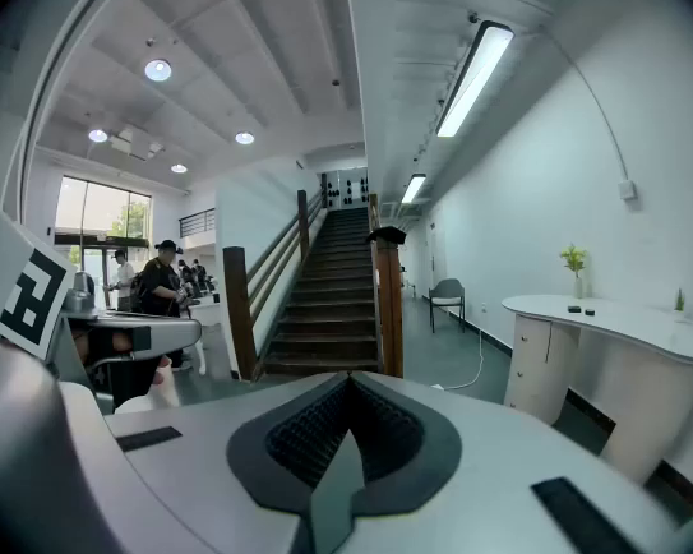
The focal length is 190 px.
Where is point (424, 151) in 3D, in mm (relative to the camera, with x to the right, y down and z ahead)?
(1057, -1731, 2252)

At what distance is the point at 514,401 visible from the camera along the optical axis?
76.5cm

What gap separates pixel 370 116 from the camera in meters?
1.45

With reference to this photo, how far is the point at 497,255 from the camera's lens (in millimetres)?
1723

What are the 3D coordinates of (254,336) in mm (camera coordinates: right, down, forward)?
(-910, 585, 1769)

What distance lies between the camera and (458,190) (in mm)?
2416

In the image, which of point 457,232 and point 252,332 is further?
point 457,232

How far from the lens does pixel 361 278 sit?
272.5 cm

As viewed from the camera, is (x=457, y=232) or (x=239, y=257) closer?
(x=239, y=257)

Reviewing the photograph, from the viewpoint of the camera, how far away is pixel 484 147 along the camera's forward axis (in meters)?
1.58

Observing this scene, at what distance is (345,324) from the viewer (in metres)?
2.04

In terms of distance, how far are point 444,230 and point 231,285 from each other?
331.5 cm

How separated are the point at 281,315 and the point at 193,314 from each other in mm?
1010

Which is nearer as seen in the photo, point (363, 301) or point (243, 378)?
point (243, 378)

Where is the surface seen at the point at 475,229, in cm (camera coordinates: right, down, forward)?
(163.4, -61.1, 212.7)

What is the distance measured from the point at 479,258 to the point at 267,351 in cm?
268.6

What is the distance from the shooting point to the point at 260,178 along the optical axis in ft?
7.38

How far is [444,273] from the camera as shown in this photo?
3.35 m

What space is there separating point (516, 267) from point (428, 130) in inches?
70.18

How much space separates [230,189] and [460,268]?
3178 millimetres

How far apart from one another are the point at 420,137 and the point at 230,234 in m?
2.39
